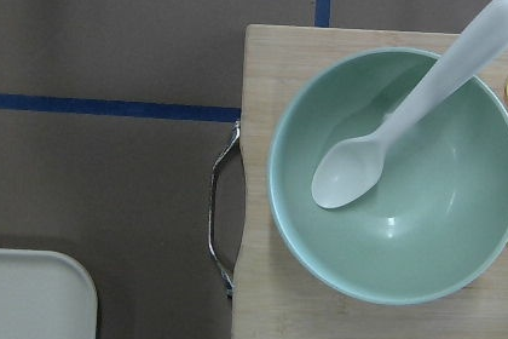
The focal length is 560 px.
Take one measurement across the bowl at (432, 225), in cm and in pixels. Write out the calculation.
Real span ~ 13.4 cm
Edge pixels: (395, 49), (395, 304)
Span in pixels = 304 - 49 = 255 px
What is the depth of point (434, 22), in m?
0.385
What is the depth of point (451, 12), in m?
0.386
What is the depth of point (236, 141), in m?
0.373
